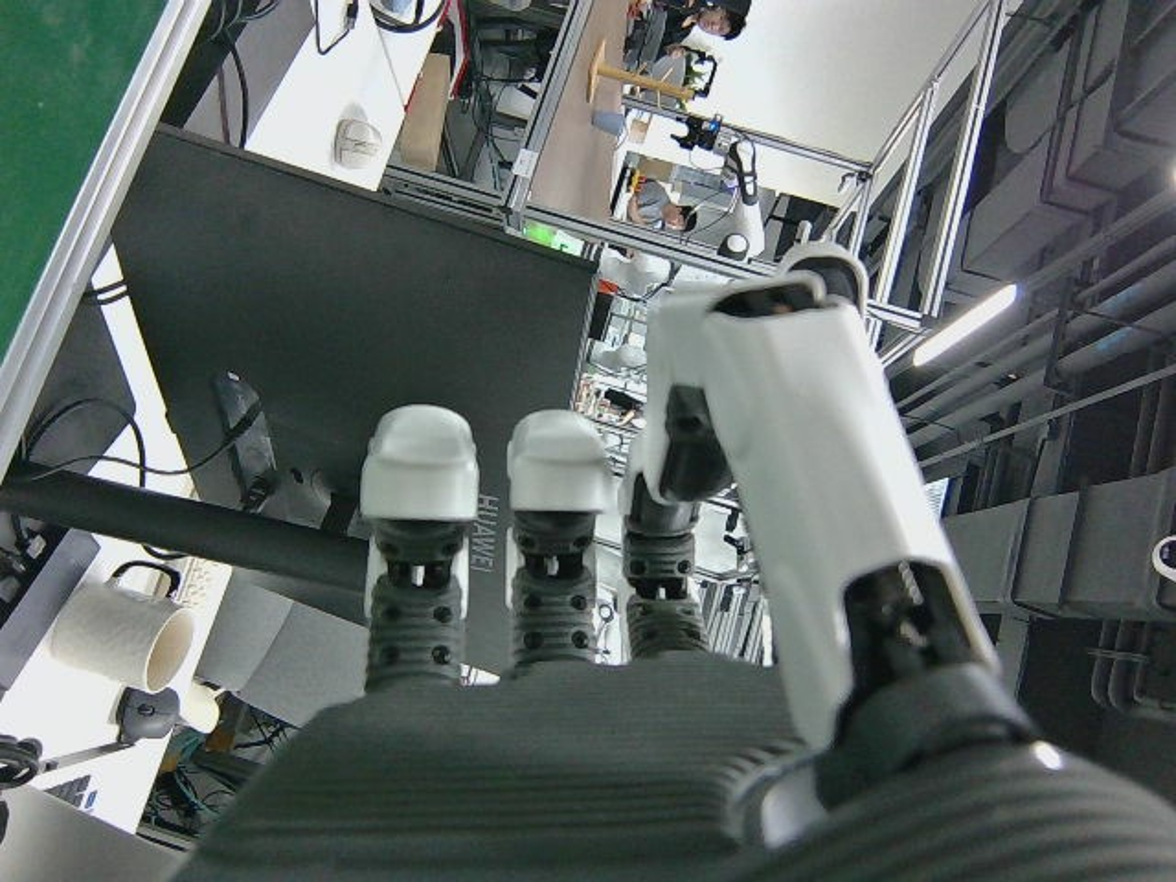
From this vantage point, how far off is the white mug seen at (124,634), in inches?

30.2

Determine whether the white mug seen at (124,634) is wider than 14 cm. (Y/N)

N

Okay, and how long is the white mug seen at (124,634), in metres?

0.129

